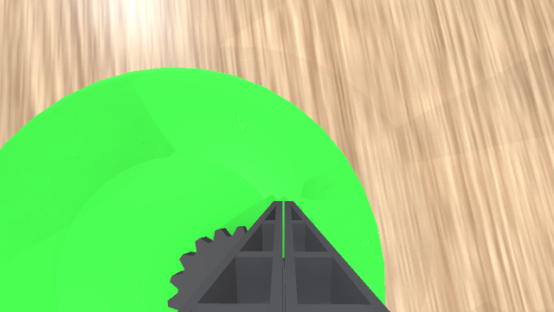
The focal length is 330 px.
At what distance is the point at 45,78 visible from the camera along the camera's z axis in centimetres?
17.5

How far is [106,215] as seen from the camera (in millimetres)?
157

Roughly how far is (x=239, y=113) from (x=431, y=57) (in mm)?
110

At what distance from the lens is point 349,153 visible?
0.168m

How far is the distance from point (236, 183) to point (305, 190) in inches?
1.34

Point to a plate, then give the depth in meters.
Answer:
(162, 188), 0.160 meters

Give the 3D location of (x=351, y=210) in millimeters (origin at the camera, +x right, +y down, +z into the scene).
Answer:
(33, 24, 146)

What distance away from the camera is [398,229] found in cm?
16.0

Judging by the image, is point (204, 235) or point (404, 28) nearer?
point (204, 235)

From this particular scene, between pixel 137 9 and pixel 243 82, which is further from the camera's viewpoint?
pixel 137 9

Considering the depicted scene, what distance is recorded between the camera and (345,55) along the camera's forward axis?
0.178 metres

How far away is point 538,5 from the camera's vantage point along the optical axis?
18.4 centimetres

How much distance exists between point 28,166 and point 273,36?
136 mm

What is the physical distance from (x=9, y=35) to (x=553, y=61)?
0.981 feet

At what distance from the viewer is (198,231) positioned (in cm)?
15.6

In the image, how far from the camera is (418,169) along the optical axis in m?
0.166

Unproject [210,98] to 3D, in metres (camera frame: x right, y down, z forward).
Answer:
(-0.032, -0.028, 0.157)
